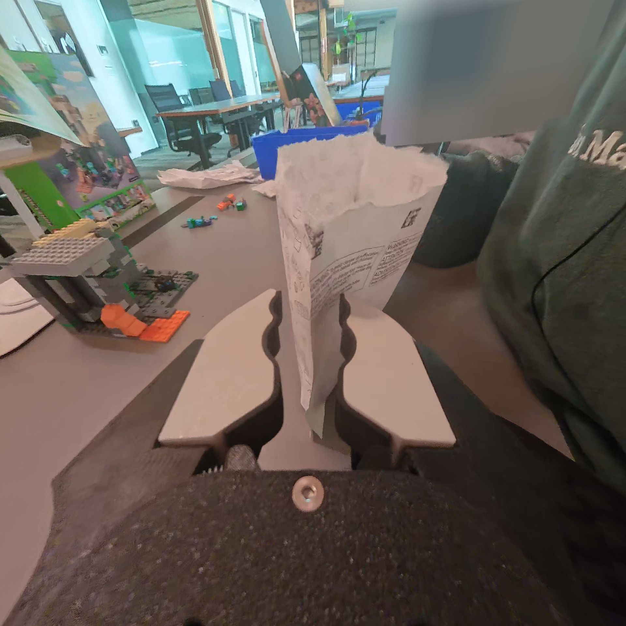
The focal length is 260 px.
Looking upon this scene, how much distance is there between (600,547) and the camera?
127 mm

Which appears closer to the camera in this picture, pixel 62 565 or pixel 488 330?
pixel 62 565

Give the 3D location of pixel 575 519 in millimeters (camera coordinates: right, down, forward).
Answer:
(134, 106, 135)

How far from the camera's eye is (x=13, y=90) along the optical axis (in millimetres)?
313

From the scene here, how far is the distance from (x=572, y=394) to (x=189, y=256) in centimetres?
47.6

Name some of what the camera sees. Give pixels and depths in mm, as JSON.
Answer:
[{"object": "worktop", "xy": [220, 264], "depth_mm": 400}, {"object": "white paper bag", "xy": [352, 216], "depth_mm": 98}]

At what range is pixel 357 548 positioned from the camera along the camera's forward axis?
0.042 m

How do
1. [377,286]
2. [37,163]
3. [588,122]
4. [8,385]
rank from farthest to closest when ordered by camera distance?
[37,163] → [8,385] → [588,122] → [377,286]

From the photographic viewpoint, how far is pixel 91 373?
0.259m

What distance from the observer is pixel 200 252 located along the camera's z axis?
0.433m

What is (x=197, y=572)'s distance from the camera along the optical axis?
40mm

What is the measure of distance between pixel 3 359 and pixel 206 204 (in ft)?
1.512

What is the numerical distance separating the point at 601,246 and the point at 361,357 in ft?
0.599

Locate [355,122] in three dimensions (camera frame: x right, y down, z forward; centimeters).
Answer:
(17.1, -75.7, 104.5)

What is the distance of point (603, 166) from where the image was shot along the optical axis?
16.3 centimetres

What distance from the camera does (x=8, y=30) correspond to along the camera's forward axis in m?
3.288

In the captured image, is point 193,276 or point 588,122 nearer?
point 588,122

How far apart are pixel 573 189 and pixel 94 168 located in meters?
0.700
